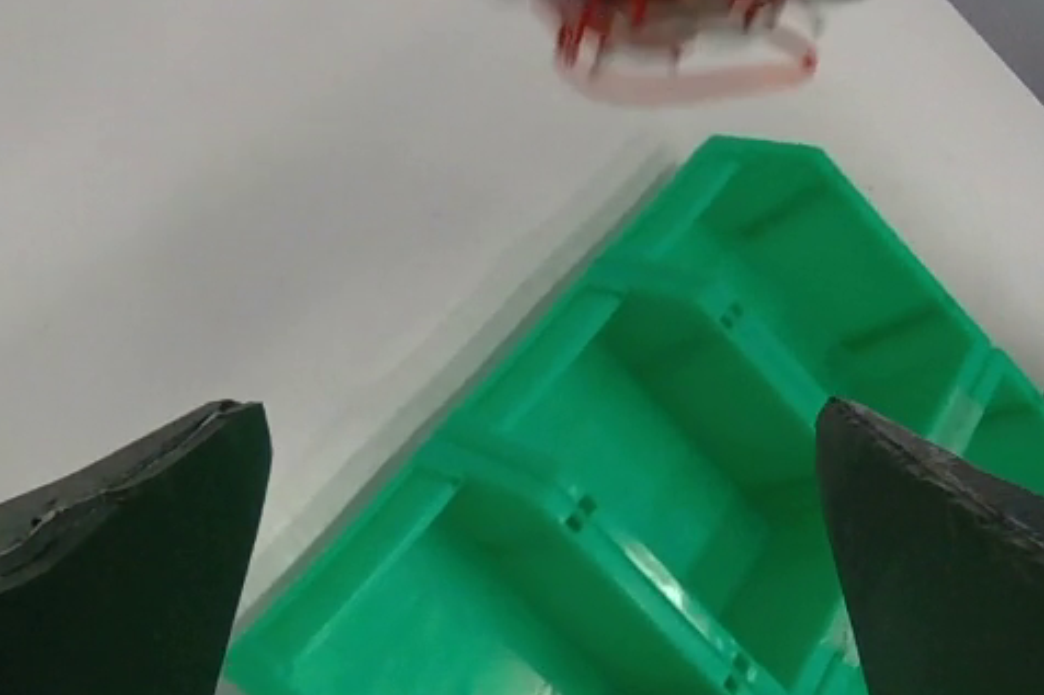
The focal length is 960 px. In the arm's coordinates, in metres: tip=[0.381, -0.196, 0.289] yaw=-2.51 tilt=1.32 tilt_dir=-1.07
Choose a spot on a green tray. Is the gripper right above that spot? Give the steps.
Green tray: pixel (551, 650)
Spot straight below the gripper: (234, 593)
Offset right in the picture ≈ 0.136 m
Offset up in the picture ≈ -0.015 m
Picture right, in the arm's axes = (cos(yaw), sin(yaw)) = (cos(-2.51), sin(-2.51)) = (-0.807, -0.590)
Picture up, in the arm's axes = (-sin(yaw), cos(yaw)) = (0.590, -0.807)
Move = offset right × picture right + offset up × picture up = 0.136 × (-0.807, -0.590) + (-0.015) × (0.590, -0.807) = (-0.119, -0.068) m
Goal = tip + move = (0.381, -0.196) + (-0.119, -0.068) = (0.262, -0.264) m
Distance to move = √((-0.119)² + (-0.068)²) = 0.137 m
Lined up (within 0.02 m)? 0.137 ≥ 0.02, so no
